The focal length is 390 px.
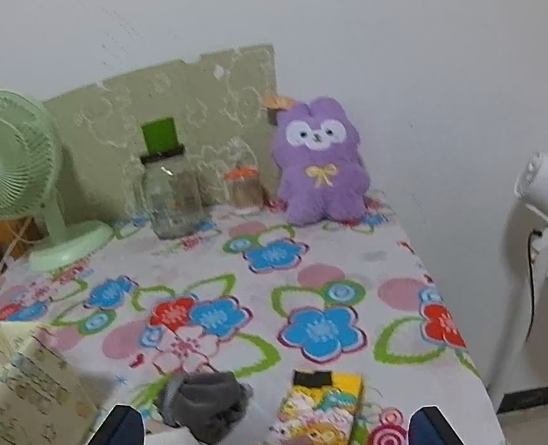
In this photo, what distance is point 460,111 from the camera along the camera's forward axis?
65.0 cm

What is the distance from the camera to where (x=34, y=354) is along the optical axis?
0.22m

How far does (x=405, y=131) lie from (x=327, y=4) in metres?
0.27

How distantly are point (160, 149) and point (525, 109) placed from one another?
66.6cm

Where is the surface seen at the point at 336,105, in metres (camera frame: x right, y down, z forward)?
(0.103, -0.199, 0.636)

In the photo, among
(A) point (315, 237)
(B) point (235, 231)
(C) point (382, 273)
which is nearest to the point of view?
(C) point (382, 273)

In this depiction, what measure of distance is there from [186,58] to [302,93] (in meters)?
0.21

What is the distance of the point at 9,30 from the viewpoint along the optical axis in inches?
23.79

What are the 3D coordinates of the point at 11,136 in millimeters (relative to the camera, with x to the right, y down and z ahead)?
(-375, -146, 469)

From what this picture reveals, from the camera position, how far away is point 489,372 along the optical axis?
86.3cm

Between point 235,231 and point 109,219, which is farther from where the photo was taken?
point 109,219

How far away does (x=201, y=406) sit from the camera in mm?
236

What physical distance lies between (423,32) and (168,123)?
0.46 m

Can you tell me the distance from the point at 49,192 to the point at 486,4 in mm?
813

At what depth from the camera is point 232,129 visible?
2.262 feet

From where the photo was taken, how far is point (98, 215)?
29.80 inches

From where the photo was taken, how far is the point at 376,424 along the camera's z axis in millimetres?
238

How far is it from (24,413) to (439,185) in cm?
72.6

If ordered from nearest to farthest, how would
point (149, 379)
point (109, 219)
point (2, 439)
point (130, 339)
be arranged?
point (2, 439)
point (149, 379)
point (130, 339)
point (109, 219)

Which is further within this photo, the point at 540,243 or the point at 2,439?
the point at 540,243

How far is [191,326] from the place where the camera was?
1.245ft

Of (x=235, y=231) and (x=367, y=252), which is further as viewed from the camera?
(x=235, y=231)

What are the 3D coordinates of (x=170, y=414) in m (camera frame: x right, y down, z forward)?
(-0.073, 0.129, 0.240)
